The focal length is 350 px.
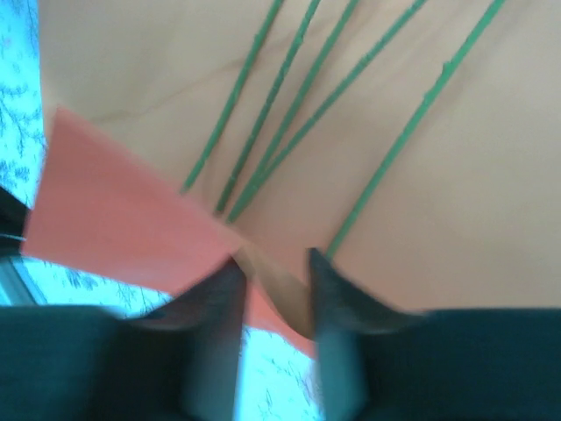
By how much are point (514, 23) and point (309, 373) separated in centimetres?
23.5

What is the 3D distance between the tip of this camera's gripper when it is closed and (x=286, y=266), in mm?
72

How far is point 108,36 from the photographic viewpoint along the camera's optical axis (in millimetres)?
279

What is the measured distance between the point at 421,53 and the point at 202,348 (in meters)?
0.21

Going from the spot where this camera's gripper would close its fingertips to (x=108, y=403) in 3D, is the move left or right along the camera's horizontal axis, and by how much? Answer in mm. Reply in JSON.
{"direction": "left", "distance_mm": 20}

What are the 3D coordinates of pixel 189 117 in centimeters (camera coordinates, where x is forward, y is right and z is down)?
(24.9, -6.7, -6.6)

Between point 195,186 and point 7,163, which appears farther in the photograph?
point 7,163

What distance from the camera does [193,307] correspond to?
0.265 ft

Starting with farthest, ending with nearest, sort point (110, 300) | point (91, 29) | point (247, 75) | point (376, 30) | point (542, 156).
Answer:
point (91, 29), point (110, 300), point (247, 75), point (376, 30), point (542, 156)

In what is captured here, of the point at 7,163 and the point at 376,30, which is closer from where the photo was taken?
the point at 376,30

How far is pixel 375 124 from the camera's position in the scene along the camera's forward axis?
0.689 feet

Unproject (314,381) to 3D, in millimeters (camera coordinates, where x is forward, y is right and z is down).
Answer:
(209, 19, 105)

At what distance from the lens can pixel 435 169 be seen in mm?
198

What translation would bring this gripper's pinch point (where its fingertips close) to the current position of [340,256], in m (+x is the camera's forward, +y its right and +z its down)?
(0.061, 0.037, 0.010)

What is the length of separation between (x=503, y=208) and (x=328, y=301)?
0.14 metres

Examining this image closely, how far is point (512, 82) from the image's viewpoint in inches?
7.47

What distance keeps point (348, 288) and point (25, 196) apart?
0.31m

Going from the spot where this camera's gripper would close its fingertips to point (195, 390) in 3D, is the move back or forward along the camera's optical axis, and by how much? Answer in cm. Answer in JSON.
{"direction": "back", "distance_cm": 7.8}

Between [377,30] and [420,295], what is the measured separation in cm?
16.3

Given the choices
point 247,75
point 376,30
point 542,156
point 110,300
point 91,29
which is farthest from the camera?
point 91,29

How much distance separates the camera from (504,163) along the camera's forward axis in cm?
18.8

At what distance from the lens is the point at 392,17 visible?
0.21 meters

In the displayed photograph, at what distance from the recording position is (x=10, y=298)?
0.951 feet

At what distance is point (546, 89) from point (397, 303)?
14.2cm

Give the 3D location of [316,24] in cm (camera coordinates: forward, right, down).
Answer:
(22.6, 2.3, -12.2)

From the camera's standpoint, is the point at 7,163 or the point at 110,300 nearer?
the point at 110,300

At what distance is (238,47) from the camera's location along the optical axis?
242 mm
